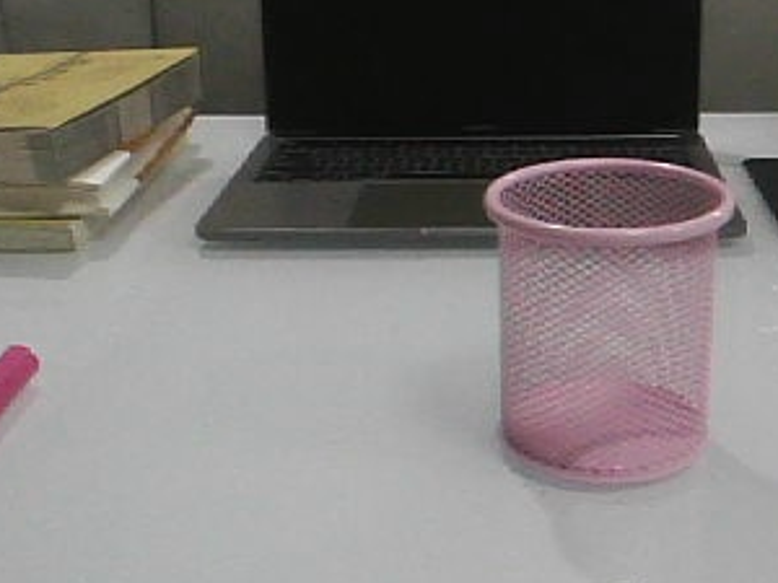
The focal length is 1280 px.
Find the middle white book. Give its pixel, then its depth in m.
(102, 187), 0.705 m
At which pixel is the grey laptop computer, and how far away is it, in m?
(452, 9), 0.869 m
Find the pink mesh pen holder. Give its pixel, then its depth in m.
(608, 265), 0.427 m
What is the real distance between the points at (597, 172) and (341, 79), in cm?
42.6
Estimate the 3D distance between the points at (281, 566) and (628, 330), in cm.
14.1
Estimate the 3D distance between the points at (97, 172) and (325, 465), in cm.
31.3
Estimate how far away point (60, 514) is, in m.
0.45
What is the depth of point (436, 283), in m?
0.66
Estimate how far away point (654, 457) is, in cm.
46.0
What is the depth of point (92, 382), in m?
0.55
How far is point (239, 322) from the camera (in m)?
0.61
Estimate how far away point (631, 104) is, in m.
0.88
